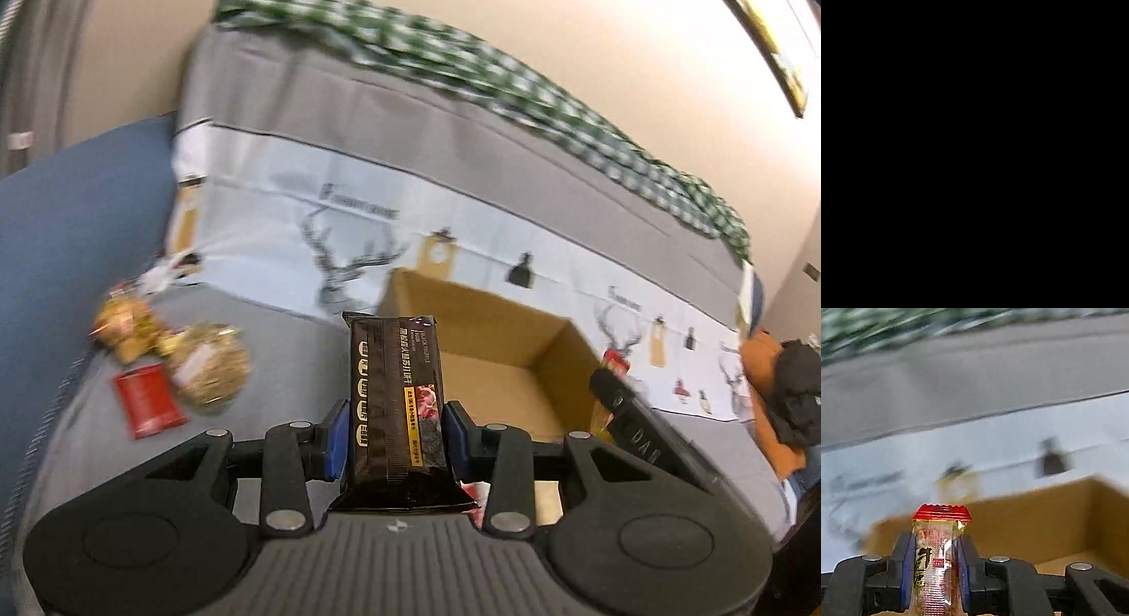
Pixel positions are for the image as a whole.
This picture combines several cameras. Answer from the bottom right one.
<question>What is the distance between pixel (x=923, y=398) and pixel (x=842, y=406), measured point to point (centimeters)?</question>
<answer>about 14.5 cm</answer>
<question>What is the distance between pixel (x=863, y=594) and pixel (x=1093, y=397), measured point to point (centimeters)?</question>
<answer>about 64.3 cm</answer>
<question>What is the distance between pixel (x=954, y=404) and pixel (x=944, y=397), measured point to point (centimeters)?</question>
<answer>about 2.1 cm</answer>
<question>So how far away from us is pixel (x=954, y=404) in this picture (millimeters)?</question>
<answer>about 631 mm</answer>
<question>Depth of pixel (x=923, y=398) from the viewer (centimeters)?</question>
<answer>about 62.8 cm</answer>
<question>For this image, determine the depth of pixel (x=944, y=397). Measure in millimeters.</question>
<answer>about 631 mm</answer>
